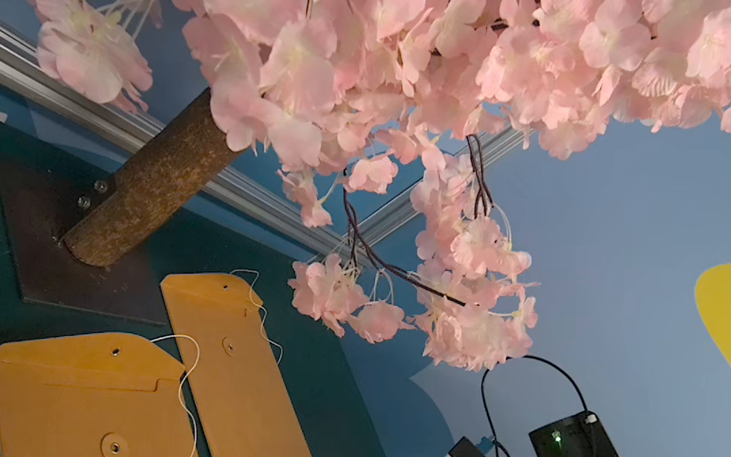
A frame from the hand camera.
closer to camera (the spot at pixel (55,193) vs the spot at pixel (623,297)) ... The spot at pixel (55,193).
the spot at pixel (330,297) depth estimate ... 38.3 centimetres.
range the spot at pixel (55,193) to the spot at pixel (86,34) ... 28.7 centimetres.
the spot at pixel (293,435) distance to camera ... 56.2 centimetres.
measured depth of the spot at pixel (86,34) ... 22.2 centimetres.
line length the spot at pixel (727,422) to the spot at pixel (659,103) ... 53.3 centimetres.
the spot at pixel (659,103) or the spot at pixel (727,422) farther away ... The spot at pixel (727,422).
